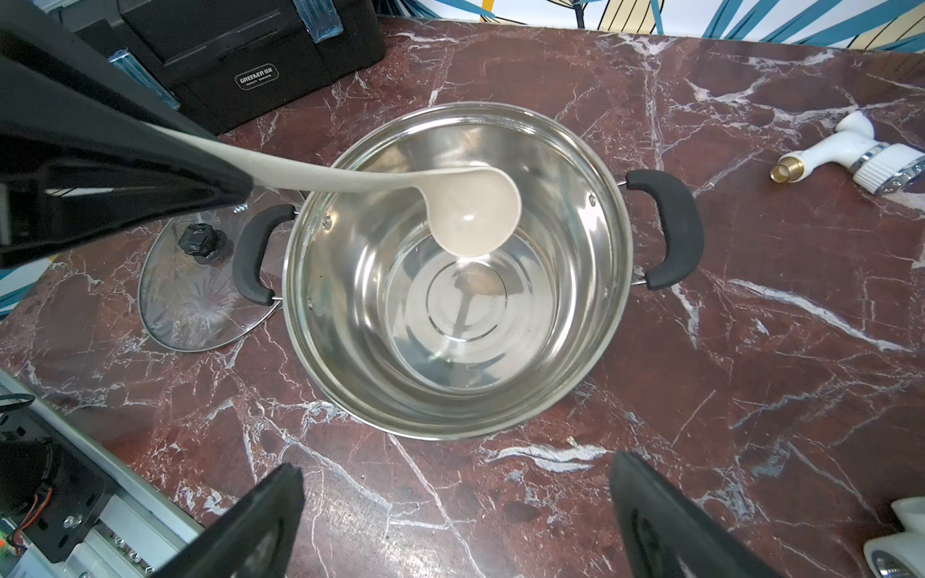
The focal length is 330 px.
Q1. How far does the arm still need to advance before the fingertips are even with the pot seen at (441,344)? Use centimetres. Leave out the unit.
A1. 21.2

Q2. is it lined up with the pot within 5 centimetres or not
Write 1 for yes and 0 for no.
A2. 0

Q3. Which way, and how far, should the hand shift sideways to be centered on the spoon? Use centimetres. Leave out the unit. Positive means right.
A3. 1.2

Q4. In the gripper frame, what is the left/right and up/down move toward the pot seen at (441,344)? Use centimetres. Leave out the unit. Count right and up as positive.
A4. (-1.5, -11.4)

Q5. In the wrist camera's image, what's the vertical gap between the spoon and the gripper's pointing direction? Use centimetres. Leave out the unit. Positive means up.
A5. 2.4

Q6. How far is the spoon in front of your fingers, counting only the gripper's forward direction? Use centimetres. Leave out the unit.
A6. 22.9

